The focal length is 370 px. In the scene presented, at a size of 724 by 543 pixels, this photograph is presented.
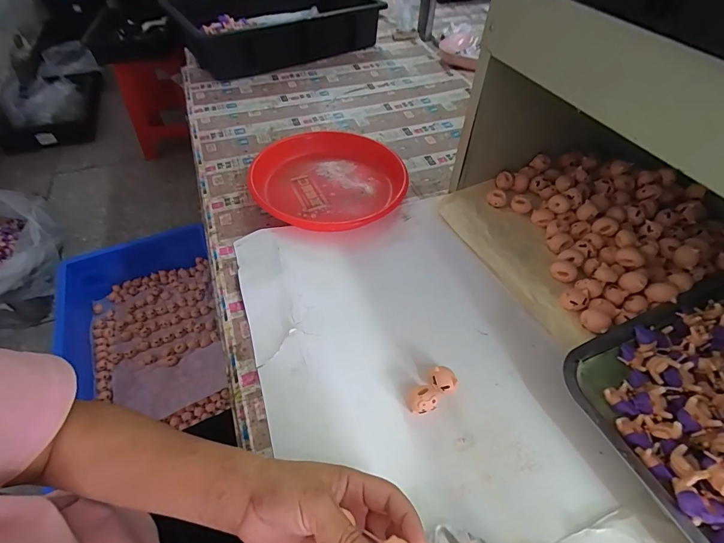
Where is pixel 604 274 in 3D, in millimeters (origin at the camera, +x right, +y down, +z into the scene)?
(287, 4, 439)

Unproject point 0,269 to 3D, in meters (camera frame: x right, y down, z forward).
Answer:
(-1.180, -0.007, 1.214)

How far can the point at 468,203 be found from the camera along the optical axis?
1.808 ft

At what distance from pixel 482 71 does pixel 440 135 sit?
0.258 metres

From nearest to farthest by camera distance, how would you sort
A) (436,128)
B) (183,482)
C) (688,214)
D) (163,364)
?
(183,482)
(688,214)
(436,128)
(163,364)

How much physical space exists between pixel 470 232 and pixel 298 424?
336 mm

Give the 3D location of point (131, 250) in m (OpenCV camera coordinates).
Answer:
(-0.694, -0.062, 1.119)

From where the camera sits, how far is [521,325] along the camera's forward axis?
1.444 feet

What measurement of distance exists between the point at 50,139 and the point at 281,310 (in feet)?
8.105

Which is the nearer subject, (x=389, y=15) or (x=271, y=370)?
(x=271, y=370)

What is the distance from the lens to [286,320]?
1.394 ft

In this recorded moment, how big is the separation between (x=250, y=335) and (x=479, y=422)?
0.261m

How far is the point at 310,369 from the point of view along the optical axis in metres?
0.396

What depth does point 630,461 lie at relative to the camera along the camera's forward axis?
31.6cm

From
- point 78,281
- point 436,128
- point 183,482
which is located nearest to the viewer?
point 183,482

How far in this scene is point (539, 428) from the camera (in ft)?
1.207

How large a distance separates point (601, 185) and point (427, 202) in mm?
250

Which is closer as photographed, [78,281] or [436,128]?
[436,128]

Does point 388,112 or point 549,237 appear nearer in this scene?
point 549,237

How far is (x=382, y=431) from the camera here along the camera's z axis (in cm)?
36.1

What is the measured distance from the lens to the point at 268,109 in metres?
0.766

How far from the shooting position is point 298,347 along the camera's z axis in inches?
16.13

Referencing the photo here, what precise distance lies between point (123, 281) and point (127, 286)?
23 mm
